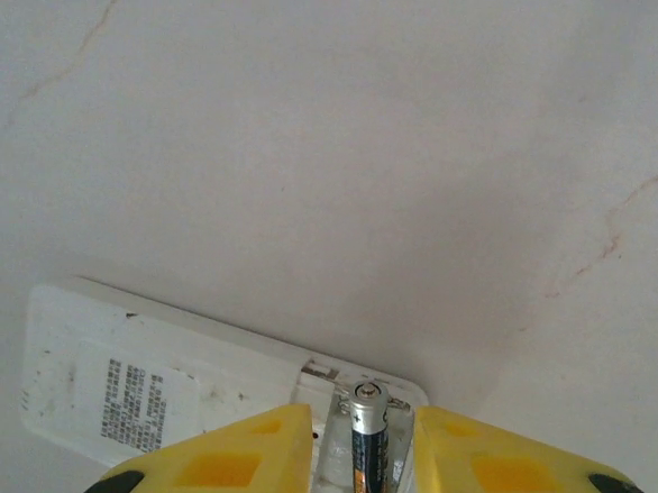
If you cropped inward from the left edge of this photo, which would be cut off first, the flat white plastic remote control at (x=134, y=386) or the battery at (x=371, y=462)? the flat white plastic remote control
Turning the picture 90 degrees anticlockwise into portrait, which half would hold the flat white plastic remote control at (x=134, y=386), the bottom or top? bottom
